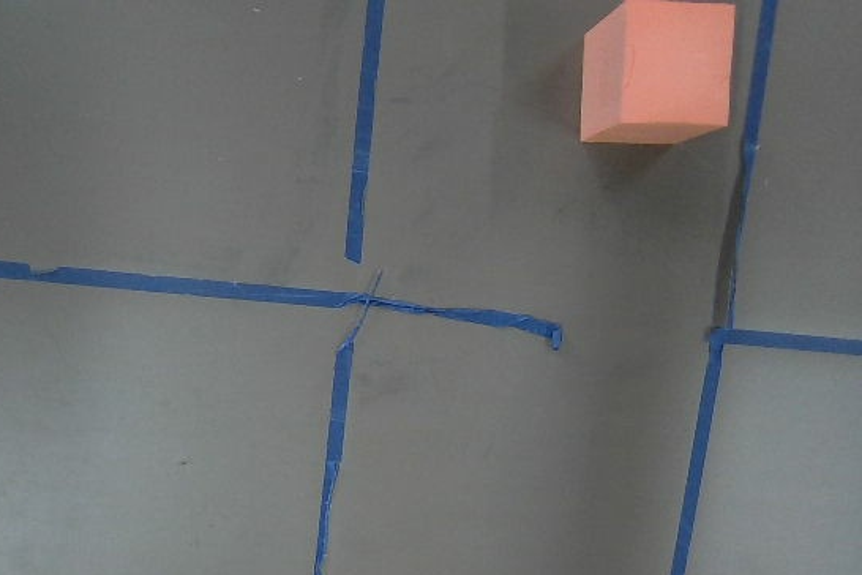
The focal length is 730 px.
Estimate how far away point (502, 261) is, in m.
0.46
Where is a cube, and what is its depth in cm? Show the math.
Location: (657, 78)
Edges: (583, 69), (729, 75)
Size in the image = √((729 - 583)² + (75 - 69)²) = 146 px
Actual size ≈ 8.1 cm
Depth = focal length · actual size / size in the image = 730 · 8.1 / 146 = 40.5 cm
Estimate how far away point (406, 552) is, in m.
0.48
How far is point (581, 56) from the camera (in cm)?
43.8
